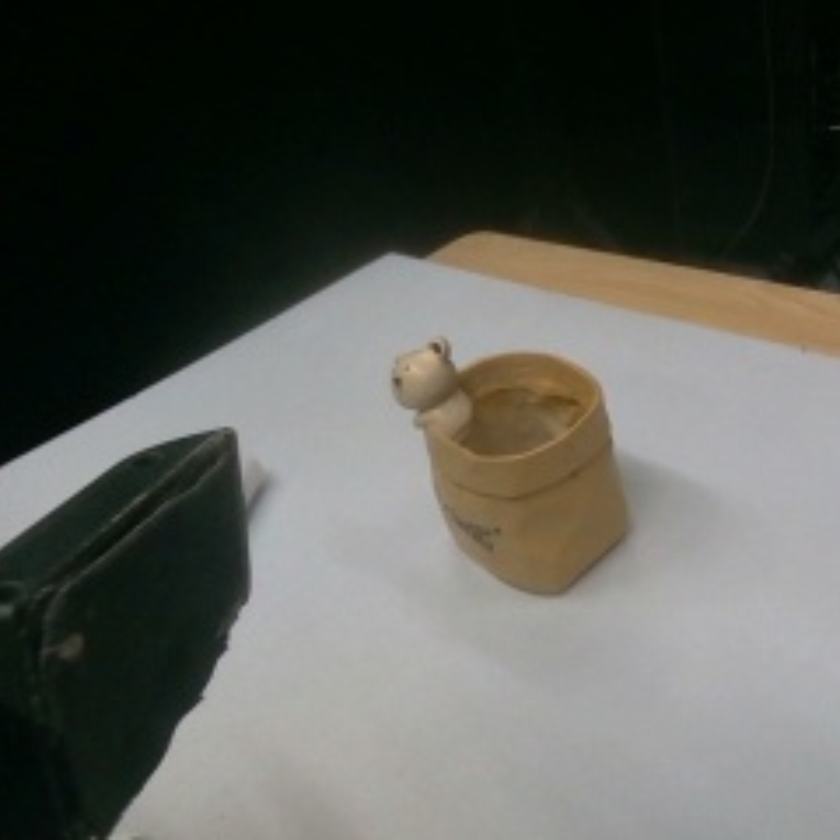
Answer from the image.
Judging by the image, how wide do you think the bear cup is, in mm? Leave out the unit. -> 77
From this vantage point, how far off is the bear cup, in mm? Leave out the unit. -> 278
